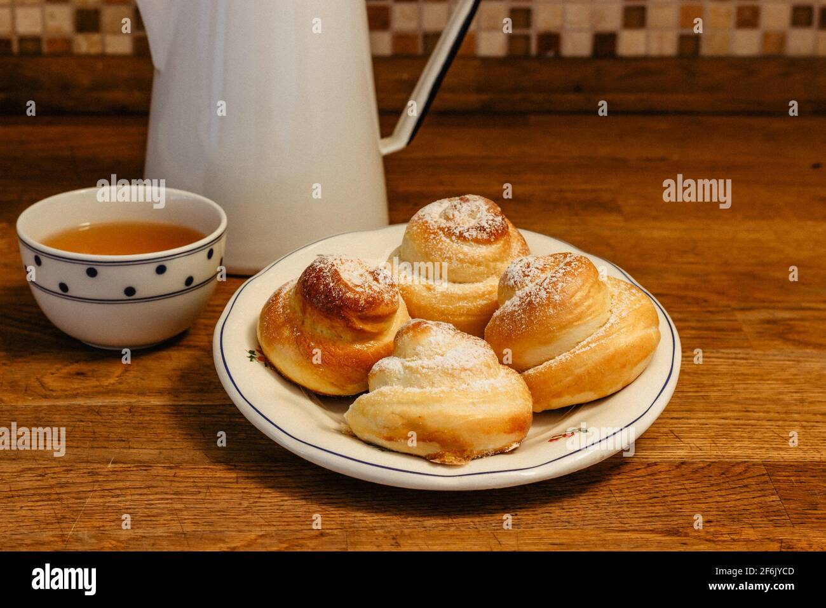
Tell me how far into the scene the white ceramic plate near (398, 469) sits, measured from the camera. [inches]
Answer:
That's 26.8 inches.
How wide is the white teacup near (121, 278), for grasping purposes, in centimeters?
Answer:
It's about 11.4 centimeters across.
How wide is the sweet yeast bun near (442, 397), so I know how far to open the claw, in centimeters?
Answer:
About 8.8 centimeters, judging by the image.
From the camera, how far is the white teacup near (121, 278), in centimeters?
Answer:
79.2 centimeters.
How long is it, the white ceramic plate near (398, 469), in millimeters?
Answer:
close to 230 millimeters
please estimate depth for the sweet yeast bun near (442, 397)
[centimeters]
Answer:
69.8 centimeters.
